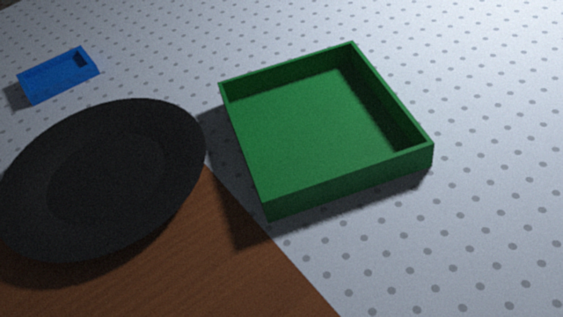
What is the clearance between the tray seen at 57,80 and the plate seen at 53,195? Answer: Roughly 7.3 cm.
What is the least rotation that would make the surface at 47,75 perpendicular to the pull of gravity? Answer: Roughly 1°.
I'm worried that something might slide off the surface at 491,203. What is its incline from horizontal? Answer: Roughly 0°.
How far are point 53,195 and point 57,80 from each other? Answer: Roughly 17.7 cm.
